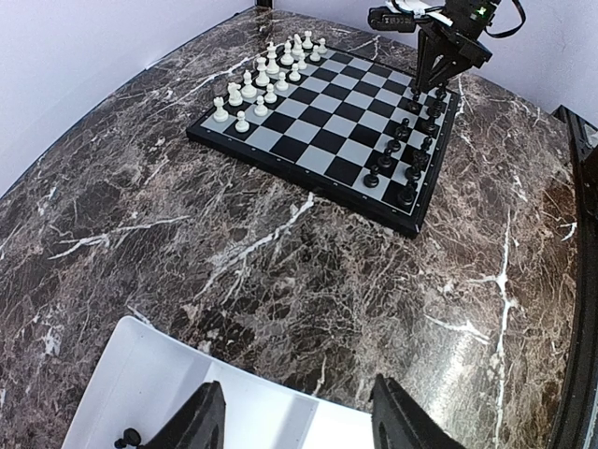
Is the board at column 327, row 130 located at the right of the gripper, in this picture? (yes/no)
yes
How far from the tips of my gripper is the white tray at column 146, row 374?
193 mm
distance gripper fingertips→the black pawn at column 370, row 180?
252 mm
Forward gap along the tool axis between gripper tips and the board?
305 mm
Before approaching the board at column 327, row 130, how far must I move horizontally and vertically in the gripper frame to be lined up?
37 mm to the right; 42 mm up
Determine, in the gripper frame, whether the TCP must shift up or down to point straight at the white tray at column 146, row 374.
down
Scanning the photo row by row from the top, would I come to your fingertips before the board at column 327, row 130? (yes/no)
no
